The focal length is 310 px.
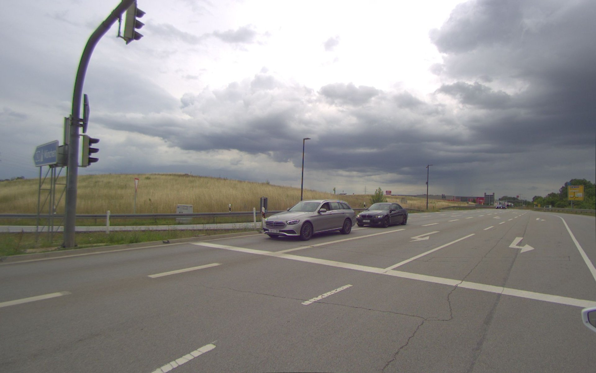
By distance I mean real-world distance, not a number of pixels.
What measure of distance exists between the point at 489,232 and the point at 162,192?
29.6m

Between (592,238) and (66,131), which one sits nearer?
(66,131)

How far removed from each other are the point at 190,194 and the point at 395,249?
2630cm

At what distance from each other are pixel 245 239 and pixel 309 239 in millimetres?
2240

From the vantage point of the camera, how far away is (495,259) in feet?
25.0

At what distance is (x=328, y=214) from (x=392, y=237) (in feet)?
8.64

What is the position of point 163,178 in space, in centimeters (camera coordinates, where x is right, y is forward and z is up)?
(-2172, 4849, 157)

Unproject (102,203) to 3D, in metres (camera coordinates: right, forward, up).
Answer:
(-17.39, 26.87, -1.27)

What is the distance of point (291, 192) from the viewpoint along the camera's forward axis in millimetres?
36221

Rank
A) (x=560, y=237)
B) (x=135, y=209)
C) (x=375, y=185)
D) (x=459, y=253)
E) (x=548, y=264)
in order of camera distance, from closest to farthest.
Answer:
(x=548, y=264)
(x=459, y=253)
(x=560, y=237)
(x=135, y=209)
(x=375, y=185)

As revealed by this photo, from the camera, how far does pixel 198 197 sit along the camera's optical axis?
97.3ft

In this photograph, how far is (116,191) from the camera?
33.0 metres

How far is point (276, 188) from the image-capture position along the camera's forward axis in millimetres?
39647

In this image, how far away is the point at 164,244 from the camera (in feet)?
31.5

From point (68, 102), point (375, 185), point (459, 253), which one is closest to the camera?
point (459, 253)

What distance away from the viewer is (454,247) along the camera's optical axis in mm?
9370

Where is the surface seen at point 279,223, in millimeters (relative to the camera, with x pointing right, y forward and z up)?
(-749, 11130, -1195)

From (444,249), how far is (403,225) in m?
7.75

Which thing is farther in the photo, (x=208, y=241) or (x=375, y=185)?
(x=375, y=185)

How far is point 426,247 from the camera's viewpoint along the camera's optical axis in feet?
30.2

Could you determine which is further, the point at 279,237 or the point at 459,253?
the point at 279,237

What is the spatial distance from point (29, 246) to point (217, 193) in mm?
21358

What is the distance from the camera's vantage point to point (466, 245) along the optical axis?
9.81 meters
